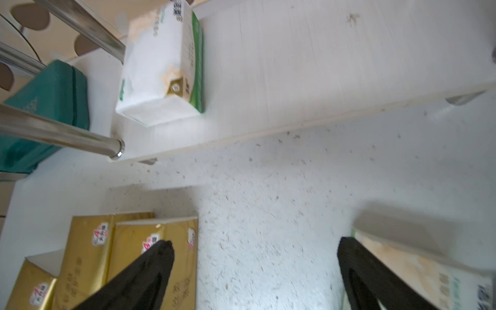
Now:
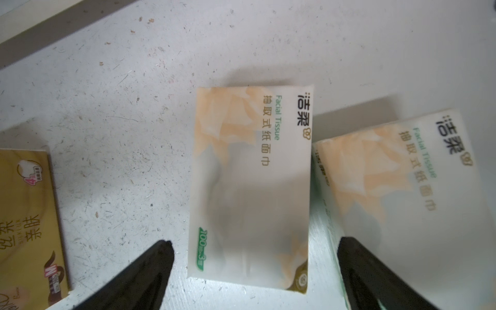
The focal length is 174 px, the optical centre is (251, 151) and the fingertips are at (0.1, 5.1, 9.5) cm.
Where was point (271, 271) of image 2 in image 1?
out of view
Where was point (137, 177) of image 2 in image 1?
[267, 266]
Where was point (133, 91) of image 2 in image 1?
[274, 189]
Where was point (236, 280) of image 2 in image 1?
out of view
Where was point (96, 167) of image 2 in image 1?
[232, 244]
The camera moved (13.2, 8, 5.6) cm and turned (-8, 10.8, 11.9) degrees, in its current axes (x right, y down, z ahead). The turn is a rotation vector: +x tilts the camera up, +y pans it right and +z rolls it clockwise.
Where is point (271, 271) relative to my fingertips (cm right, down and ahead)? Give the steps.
Same point in image 1: out of view, so can't triangulate
Estimated depth ≈ 12.3 cm
Right of the camera ≈ 1.5 cm
Down from the camera ≈ 7.9 cm
From the fingertips = (right, down, depth) - fingertips = (1.5, 7.9, 12.3) - (0.1, 5.1, 9.5) = (1.4, 2.8, 2.8) cm
Is that point where the fingertips would close? no
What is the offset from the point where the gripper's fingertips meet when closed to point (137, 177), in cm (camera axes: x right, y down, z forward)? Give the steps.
Same point in image 1: (267, 266)
Lens distortion: small
Corrected for the turn = (267, 266) rotated by (8, -10.8, -11.9) degrees = (253, 231)
Parallax in x = 253 - 137 = 116 px
Pixels from centre = 253 - 251 = 2 px
Depth = (focal length × move right - pixels from centre × move ahead) / parallax = (174 × 13.2 - 2 × 5.6) / 116 = (2296.8 - 11.2) / 116 = 2285.6 / 116 = 19.7 cm
Right of the camera ≈ -12.9 cm
Down from the camera ≈ 2.7 cm
From the fingertips = (right, down, depth) - fingertips = (-12.9, 2.7, 19.7) - (0.1, 5.1, 9.5) = (-13.0, -2.4, 10.2) cm
Is that point where the fingertips would close? no
